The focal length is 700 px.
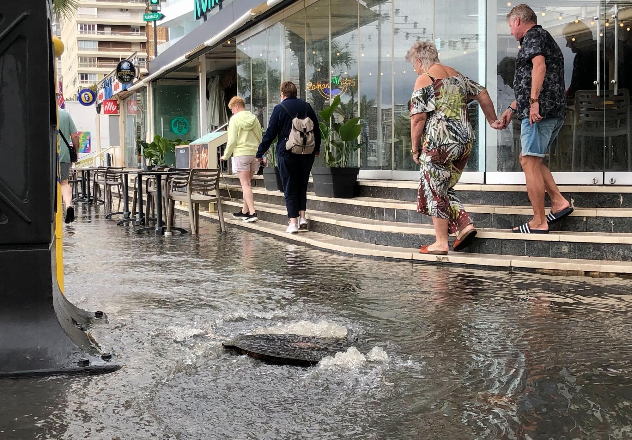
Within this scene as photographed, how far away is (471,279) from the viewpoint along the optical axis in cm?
632

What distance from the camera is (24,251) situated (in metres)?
3.56

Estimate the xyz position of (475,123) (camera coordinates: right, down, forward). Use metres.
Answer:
(2.13, -1.30, 9.31)

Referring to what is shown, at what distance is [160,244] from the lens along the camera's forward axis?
9375 millimetres

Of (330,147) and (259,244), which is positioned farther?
(330,147)

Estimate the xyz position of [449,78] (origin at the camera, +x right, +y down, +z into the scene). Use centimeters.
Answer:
(133, -141, 693)

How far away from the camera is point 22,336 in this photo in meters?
3.55

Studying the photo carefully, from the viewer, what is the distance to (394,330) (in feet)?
14.5

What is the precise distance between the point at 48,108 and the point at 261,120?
42.9ft

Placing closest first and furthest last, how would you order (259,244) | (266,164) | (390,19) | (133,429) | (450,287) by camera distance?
(133,429) → (450,287) → (259,244) → (390,19) → (266,164)

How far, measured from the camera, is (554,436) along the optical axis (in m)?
2.67

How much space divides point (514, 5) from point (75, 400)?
7873 mm

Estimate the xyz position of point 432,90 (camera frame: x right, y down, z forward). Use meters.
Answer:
(1.16, -1.29, 6.93)

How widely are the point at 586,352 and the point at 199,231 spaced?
804 centimetres

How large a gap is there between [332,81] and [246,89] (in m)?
5.14

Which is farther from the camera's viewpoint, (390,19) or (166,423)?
(390,19)

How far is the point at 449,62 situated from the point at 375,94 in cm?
194

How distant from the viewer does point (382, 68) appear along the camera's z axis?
37.0 ft

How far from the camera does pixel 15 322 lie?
11.7ft

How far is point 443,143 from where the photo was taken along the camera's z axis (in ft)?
22.7

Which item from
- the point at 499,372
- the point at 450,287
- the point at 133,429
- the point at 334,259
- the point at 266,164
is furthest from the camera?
the point at 266,164

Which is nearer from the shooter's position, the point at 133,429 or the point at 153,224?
the point at 133,429

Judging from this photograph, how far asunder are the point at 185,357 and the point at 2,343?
92cm
